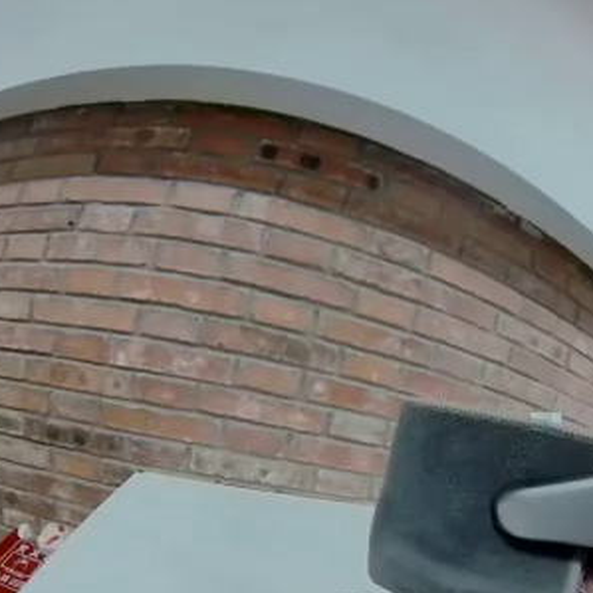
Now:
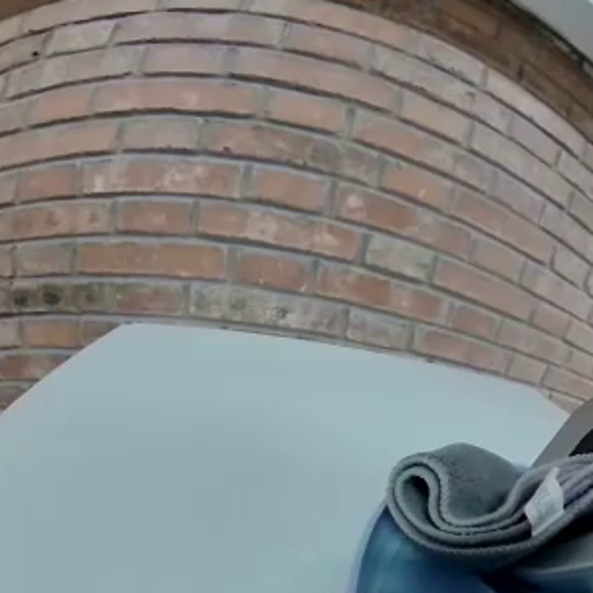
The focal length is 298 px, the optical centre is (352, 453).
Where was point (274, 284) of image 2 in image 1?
[257, 451]
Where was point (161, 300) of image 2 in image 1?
[168, 457]
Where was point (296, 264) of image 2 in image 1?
[274, 436]
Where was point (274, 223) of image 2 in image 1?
[257, 405]
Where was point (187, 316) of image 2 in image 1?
[188, 471]
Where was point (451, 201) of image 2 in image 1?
[400, 378]
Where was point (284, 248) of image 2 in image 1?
[265, 424]
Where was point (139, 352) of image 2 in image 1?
[149, 508]
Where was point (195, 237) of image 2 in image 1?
[196, 412]
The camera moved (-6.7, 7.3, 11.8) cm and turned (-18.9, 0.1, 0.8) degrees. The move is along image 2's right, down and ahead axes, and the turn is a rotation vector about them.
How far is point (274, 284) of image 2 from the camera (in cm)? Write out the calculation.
Match in image 1: (257, 451)
Lens distortion: too large to triangulate
Estimated depth ≈ 40.6 cm
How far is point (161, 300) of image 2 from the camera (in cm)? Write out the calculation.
Match in image 1: (168, 457)
Lens distortion: too large to triangulate
Estimated depth ≈ 37.5 cm
